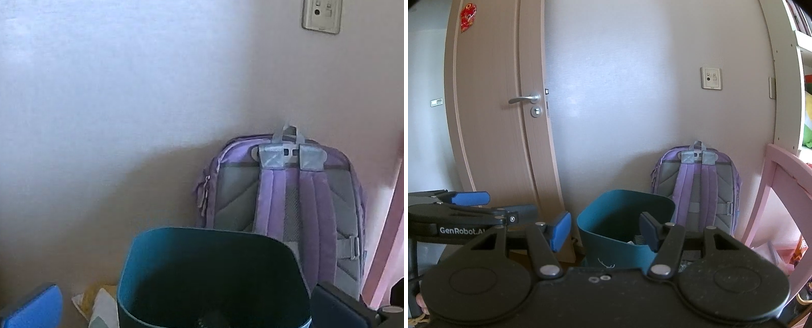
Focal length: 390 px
the purple backpack near (x=286, y=205) camera range:
0.68 meters.
the teal trash bin near (x=212, y=314) camera depth:
0.56 meters.
distance from camera to the surface at (x=0, y=51):
0.65 meters.
shallower of the surface at (x=135, y=205) and the surface at (x=178, y=244):
The surface at (x=178, y=244).
more distant: the surface at (x=32, y=43) or the surface at (x=300, y=274):
The surface at (x=32, y=43).
